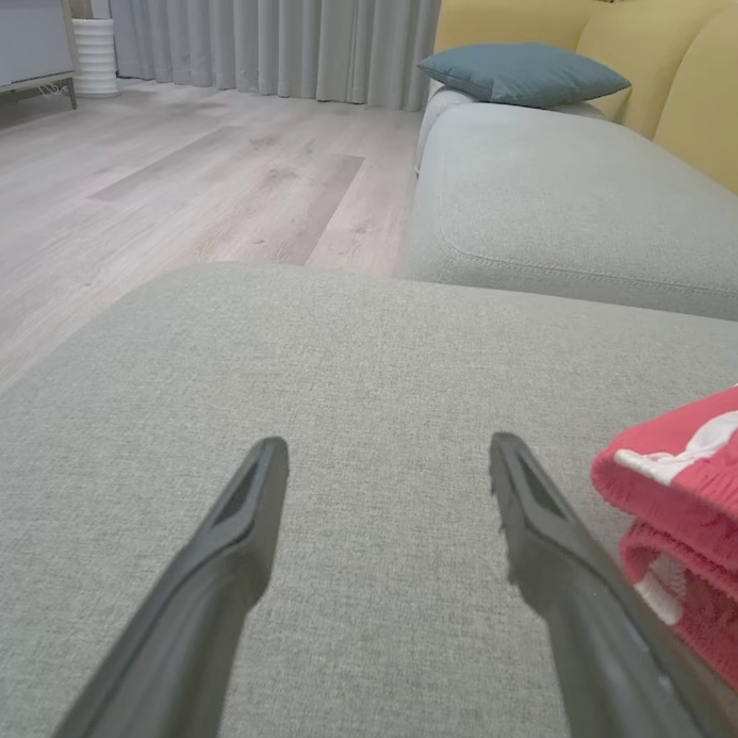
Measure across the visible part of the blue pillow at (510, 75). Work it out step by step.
Actual size ≈ 57.8 cm
Edges: (428, 75), (620, 75)
Size in pixels = 620 − 428 = 192 px
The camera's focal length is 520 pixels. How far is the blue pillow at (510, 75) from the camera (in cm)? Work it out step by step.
Depth = focal length × actual size ÷ size in pixels = 520 × 57.8 ÷ 192 = 156.5 cm
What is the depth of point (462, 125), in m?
1.124
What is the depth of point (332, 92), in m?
3.325
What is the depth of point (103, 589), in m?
0.190
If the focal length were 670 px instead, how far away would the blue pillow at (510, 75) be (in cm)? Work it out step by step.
Depth = focal length × actual size ÷ size in pixels = 670 × 57.8 ÷ 192 = 201.7 cm
